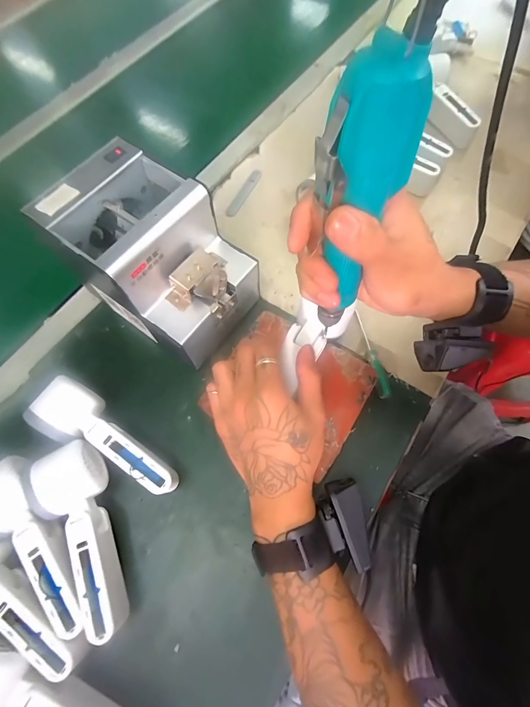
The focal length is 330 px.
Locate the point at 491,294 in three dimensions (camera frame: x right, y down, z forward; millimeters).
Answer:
(174, -46, 254)

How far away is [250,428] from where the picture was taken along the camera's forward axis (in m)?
0.28

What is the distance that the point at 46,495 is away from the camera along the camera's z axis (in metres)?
0.30

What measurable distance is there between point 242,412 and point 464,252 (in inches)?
14.70

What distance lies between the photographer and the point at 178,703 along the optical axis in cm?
27.8

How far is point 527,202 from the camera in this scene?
0.47 meters

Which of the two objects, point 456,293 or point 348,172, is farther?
point 456,293

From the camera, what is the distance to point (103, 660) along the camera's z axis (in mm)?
283

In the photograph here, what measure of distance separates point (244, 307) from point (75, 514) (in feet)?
0.86

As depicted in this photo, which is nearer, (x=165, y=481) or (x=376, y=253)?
(x=376, y=253)

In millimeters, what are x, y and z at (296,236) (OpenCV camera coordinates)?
(20, -75, 210)

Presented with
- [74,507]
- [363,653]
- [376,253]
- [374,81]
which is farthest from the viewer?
[74,507]

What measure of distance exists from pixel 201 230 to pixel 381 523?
0.47 meters

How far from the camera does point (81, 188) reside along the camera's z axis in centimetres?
30.7

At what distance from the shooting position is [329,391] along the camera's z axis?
0.34 m

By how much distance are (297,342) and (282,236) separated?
20.3cm

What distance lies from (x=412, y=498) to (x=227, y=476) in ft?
0.90

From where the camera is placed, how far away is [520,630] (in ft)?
0.87

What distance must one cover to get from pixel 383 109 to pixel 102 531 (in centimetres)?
37.8

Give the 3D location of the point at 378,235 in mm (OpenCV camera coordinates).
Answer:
(65, -67, 188)

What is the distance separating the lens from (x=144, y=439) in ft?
1.17

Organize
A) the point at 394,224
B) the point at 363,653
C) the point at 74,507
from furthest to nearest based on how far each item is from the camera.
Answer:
the point at 74,507
the point at 363,653
the point at 394,224

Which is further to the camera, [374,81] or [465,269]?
[465,269]
